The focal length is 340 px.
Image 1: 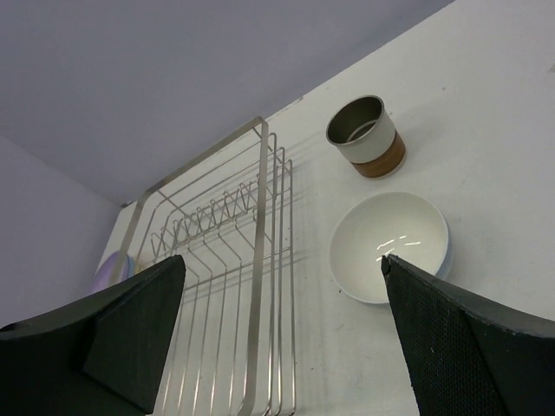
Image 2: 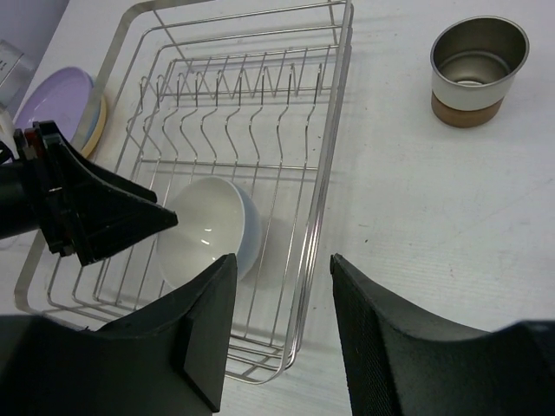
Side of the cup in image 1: right.
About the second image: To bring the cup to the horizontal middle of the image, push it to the left.
